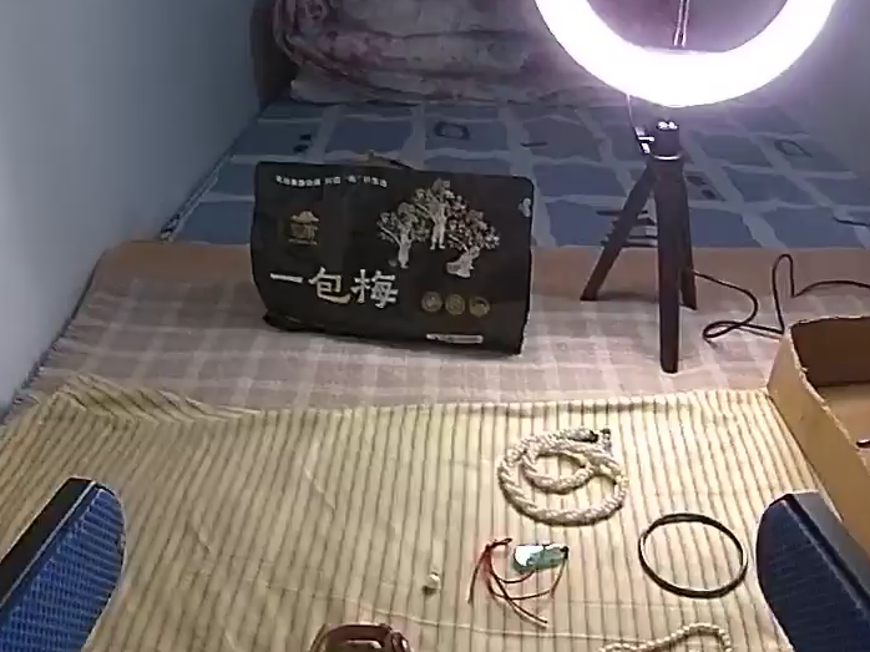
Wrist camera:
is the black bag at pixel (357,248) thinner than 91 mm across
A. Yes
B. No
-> B
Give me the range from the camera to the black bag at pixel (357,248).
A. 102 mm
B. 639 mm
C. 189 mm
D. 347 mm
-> B
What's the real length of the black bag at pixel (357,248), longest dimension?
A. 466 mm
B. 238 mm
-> B
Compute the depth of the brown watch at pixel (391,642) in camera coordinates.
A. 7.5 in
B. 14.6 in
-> B
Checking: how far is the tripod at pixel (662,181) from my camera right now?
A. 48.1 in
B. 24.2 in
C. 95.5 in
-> B
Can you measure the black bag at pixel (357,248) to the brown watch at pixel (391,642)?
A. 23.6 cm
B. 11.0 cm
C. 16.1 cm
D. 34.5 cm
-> D
